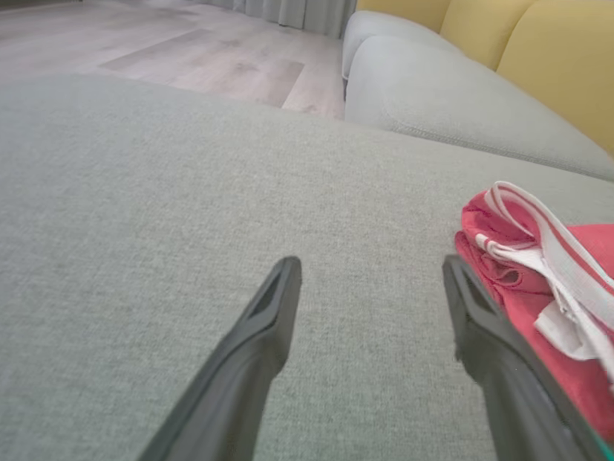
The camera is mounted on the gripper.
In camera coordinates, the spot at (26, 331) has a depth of 165 mm.
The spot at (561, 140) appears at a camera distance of 652 mm.
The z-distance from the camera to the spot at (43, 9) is 2230 mm.
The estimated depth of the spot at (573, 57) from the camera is 970 mm.
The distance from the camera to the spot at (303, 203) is 256 mm.
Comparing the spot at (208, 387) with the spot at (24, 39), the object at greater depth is the spot at (24, 39).
